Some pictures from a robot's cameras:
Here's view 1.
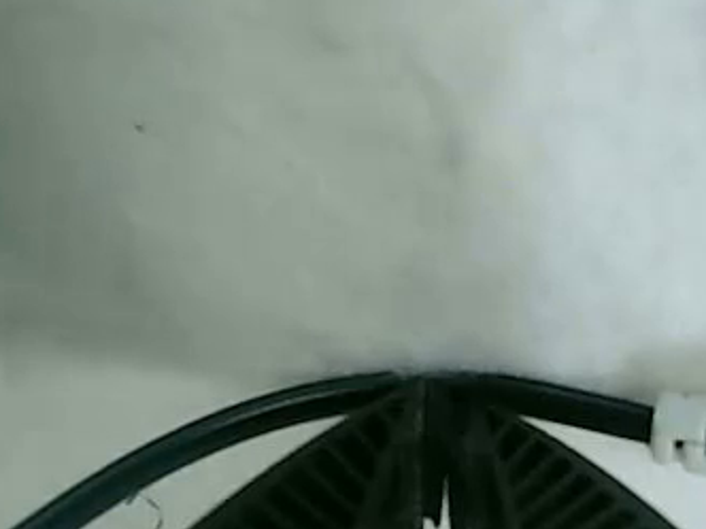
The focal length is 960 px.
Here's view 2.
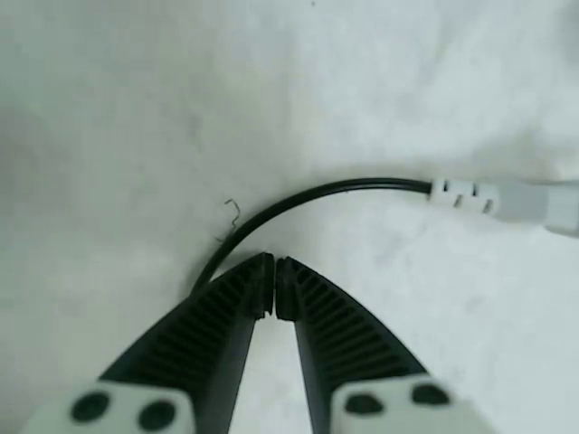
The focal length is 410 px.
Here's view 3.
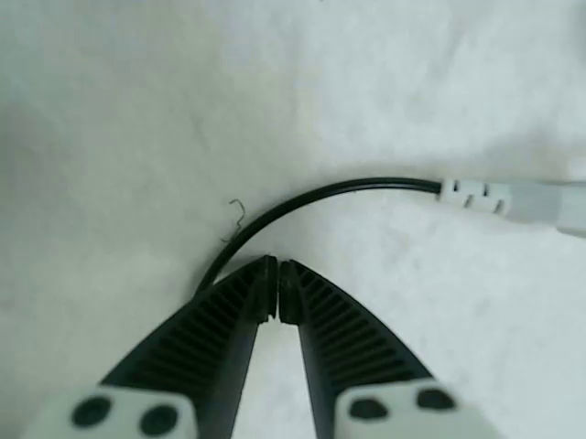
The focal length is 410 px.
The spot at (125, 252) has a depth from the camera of 0.125 metres.
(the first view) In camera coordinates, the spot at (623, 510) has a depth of 0.101 metres.
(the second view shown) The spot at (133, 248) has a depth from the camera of 0.145 metres.
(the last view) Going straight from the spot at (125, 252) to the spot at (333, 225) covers 0.063 metres.
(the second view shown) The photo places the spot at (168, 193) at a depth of 0.139 metres.
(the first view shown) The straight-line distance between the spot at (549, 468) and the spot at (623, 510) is 0.012 metres.
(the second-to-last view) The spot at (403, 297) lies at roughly 0.160 metres from the camera.
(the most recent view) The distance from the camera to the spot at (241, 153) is 0.115 metres.
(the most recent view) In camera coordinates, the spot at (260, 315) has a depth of 0.114 metres.
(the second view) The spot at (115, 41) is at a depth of 0.123 metres.
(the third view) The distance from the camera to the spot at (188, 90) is 0.111 metres.
